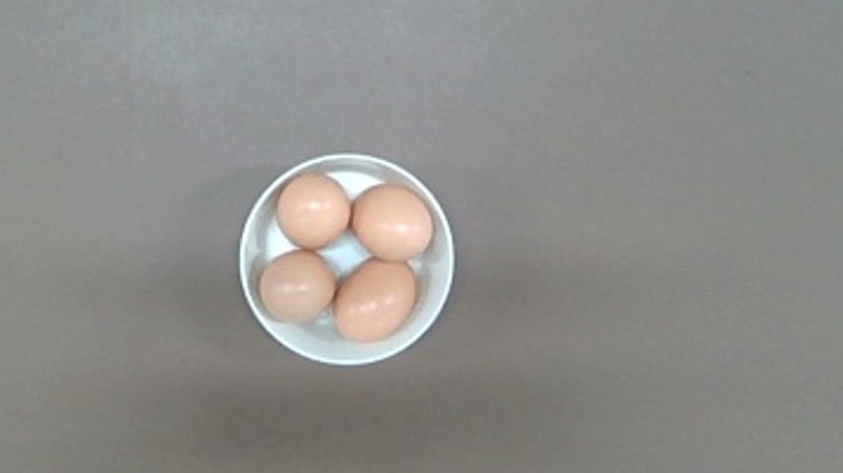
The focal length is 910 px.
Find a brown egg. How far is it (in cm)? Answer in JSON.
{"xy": [377, 295], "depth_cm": 51.0}
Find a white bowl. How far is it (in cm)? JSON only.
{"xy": [356, 172], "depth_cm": 53.7}
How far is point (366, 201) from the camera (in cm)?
51.6
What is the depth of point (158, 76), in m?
0.54
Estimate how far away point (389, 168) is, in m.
0.51
